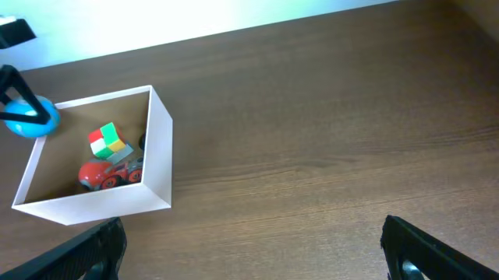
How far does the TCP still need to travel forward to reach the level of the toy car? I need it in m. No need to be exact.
0.28 m

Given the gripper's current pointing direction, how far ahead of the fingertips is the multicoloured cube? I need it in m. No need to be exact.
0.33 m

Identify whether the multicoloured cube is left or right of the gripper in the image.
Left

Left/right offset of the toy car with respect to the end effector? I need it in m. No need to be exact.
Left: 0.24 m

